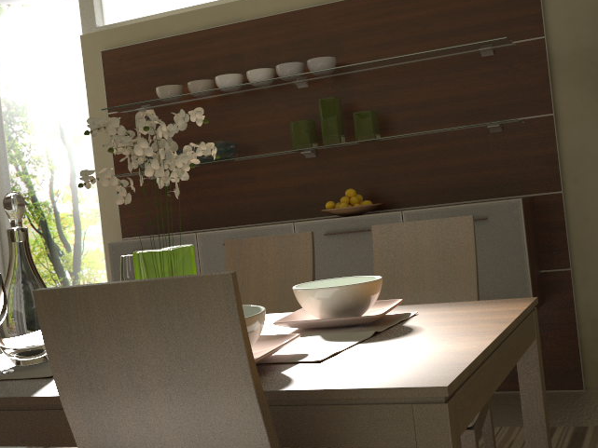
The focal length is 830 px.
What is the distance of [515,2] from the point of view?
4.26 m

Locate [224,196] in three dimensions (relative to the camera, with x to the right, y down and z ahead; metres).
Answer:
(-0.45, -0.16, 5.05)

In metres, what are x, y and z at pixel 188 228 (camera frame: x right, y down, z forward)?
(-0.68, 0.03, 5.17)

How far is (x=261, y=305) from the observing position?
297cm

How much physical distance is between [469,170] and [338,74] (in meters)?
0.92

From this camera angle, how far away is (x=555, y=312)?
14.0ft

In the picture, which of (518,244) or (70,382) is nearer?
(70,382)

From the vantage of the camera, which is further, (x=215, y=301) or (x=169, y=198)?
(x=169, y=198)

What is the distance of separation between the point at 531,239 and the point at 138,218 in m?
2.50

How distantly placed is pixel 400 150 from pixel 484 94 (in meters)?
0.55

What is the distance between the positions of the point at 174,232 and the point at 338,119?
4.46 ft

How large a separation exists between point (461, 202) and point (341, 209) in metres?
0.66

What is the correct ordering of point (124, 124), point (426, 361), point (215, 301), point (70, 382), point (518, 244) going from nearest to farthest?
point (215, 301) < point (70, 382) < point (426, 361) < point (518, 244) < point (124, 124)

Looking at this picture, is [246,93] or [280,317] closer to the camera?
[280,317]

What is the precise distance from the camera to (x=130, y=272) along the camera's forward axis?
2325mm

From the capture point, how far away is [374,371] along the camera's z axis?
59.3 inches

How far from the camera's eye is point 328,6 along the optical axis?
4.69 m

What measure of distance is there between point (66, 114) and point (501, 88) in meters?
2.98

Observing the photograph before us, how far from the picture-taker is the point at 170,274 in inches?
79.1

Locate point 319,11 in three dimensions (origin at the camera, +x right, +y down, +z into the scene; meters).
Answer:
(0.12, -1.22, 4.72)

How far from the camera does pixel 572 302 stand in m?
4.24

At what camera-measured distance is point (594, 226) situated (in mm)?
4207

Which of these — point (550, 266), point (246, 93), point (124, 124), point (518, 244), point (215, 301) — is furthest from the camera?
point (124, 124)
